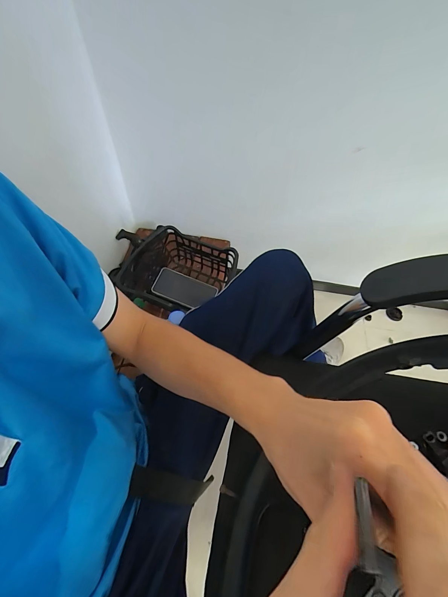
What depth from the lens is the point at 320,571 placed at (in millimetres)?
101

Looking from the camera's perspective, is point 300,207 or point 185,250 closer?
point 300,207

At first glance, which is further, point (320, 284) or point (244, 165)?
point (320, 284)

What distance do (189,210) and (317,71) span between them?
1.919 feet

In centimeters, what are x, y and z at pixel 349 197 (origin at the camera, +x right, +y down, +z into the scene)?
(25.9, -21.0, 57.3)

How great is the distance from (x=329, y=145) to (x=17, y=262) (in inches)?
15.85

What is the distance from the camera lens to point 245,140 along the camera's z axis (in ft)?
1.506

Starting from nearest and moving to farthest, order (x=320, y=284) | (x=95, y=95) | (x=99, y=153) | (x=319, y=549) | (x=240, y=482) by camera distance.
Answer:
1. (x=319, y=549)
2. (x=240, y=482)
3. (x=95, y=95)
4. (x=99, y=153)
5. (x=320, y=284)

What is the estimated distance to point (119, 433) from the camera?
34.9 cm

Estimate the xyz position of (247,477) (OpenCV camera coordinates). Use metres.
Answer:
(0.029, 0.220, 0.340)

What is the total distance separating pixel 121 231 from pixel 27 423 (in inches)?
23.83

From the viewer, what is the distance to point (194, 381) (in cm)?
27.7

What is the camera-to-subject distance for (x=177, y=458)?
0.437 m

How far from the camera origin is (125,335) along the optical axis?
0.348 meters

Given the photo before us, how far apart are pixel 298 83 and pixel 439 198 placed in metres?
0.532

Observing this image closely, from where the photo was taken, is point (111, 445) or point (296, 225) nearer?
point (111, 445)

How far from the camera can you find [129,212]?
0.855 metres

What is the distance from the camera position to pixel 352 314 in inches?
13.30

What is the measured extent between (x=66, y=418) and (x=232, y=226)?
0.622 meters

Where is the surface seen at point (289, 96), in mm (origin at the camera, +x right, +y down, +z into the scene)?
(68, -210, 287)

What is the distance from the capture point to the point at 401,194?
1.851 ft

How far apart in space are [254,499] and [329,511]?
268 mm

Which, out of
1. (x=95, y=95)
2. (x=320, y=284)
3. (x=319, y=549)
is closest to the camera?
(x=319, y=549)
